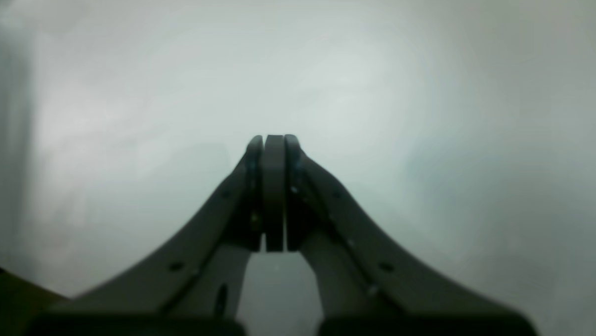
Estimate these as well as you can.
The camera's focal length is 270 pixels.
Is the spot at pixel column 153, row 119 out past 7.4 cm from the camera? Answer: yes
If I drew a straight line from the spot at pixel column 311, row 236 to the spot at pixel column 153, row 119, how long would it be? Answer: Straight line: 15.0 cm.
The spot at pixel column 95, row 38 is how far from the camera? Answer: That's 17.9 cm.
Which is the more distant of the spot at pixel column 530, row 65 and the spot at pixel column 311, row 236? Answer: I think the spot at pixel column 530, row 65.
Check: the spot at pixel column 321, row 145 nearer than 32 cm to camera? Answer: yes
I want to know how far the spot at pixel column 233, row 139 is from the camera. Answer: 17.8 cm.
